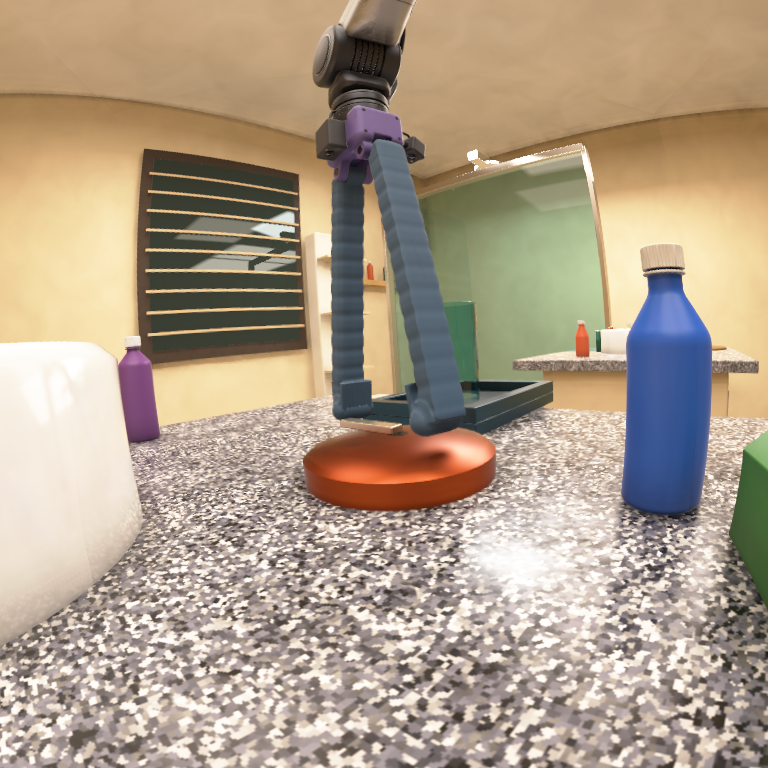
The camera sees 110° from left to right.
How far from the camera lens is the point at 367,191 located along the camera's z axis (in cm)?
369.7

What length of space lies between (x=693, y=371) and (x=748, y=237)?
11.888 ft

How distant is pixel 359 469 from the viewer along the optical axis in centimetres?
29.9

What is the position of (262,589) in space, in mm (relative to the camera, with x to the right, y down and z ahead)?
(-64, 109, 186)

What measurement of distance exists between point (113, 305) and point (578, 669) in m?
2.757

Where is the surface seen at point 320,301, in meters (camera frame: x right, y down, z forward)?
(-0.503, -0.654, 3.093)

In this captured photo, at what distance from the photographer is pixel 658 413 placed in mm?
209

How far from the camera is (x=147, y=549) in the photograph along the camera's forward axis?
0.222m

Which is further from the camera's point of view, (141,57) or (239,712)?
(141,57)

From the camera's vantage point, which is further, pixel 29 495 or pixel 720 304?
pixel 720 304

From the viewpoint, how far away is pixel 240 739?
0.089 m

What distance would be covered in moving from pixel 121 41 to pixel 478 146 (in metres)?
3.297

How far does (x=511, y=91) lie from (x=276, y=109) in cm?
186.3

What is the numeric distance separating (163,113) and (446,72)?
2.095m

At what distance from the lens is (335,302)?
16.97 inches

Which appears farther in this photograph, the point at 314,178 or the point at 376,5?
the point at 314,178

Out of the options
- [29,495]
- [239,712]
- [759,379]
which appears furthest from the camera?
[759,379]

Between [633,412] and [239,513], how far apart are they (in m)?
0.297

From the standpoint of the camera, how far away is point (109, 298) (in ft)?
6.847

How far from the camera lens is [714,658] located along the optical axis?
8.9 cm

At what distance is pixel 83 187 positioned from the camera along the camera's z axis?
1.853 meters

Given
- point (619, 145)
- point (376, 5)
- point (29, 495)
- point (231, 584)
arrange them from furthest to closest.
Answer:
point (619, 145) > point (376, 5) > point (231, 584) > point (29, 495)

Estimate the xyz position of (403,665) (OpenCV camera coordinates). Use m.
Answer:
(0.008, 0.110, 0.129)
